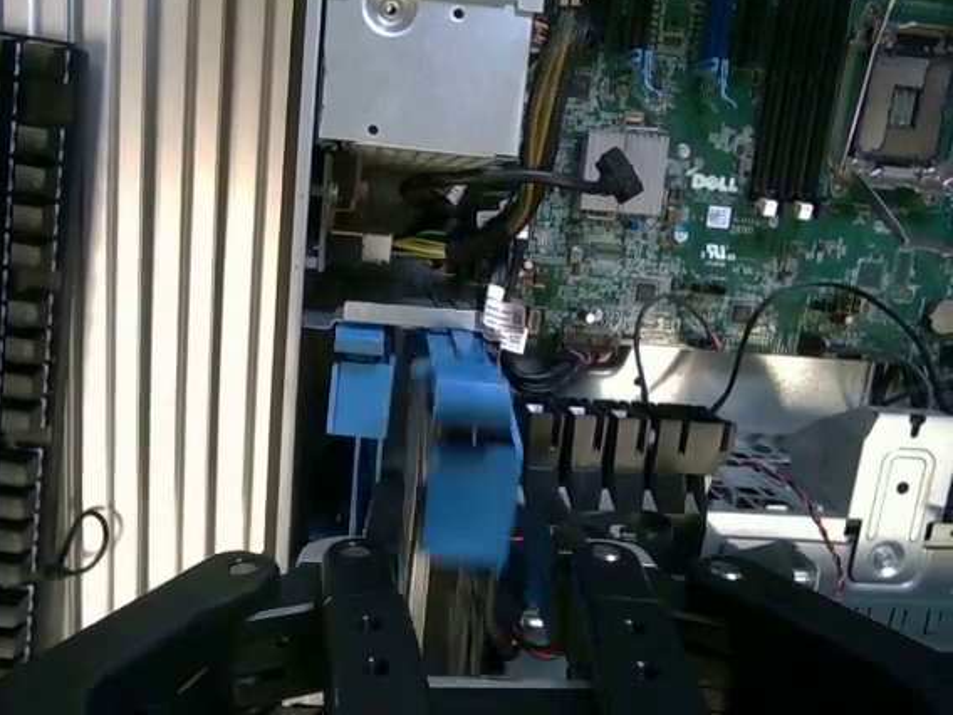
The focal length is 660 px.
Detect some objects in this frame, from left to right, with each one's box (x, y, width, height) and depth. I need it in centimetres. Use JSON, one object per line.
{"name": "black cable connector", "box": [399, 148, 244, 57], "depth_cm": 29.1}
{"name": "black cable connector", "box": [591, 148, 53, 57], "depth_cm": 29.4}

